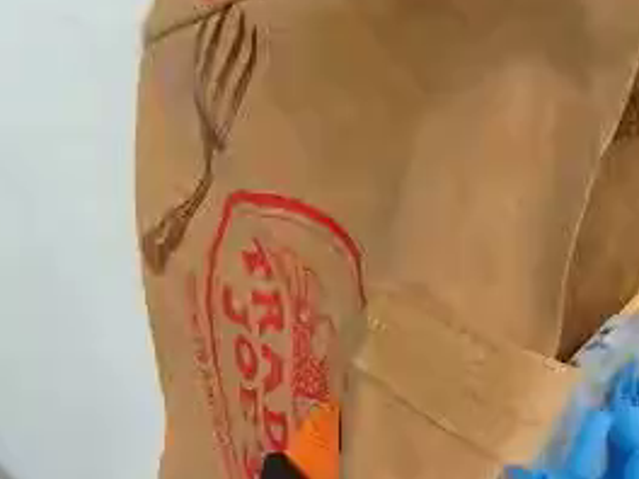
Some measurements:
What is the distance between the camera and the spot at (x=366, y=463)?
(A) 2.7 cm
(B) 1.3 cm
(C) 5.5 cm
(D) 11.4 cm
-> D
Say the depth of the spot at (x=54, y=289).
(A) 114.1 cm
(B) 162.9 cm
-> A
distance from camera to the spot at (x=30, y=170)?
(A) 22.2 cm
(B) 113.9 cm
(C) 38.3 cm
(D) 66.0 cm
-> B
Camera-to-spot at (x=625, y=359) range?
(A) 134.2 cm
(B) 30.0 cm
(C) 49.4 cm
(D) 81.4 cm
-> A
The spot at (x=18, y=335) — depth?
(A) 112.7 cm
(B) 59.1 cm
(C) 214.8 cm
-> A
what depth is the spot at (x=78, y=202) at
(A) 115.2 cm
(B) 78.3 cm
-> A
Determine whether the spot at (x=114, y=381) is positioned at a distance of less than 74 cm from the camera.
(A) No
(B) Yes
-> A
